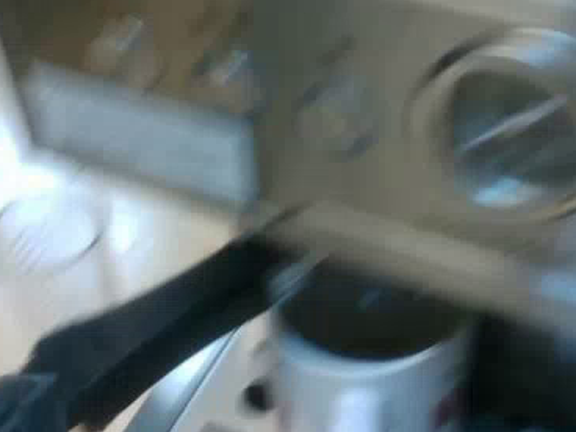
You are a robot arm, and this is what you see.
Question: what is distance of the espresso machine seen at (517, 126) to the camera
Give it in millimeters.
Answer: Close to 206 mm.

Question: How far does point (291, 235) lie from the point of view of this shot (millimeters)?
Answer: About 267 mm from the camera.

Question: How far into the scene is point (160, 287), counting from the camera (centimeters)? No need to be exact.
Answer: Somewhere near 30 cm.

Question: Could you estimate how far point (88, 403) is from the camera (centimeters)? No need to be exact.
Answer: Close to 28 cm.

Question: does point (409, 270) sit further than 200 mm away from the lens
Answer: yep

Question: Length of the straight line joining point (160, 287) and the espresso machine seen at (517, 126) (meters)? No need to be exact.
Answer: Estimated: 0.13 m.

